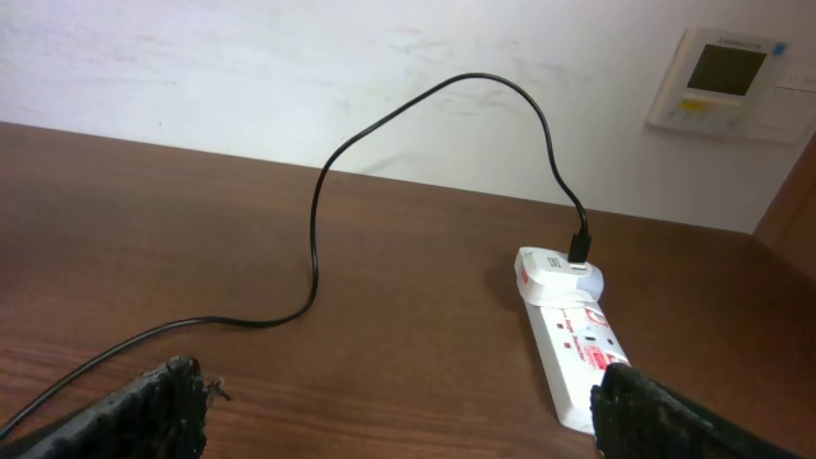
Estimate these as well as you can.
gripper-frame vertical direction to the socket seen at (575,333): down
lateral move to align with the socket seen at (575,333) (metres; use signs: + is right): 0.138
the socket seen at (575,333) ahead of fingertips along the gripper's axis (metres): 0.199
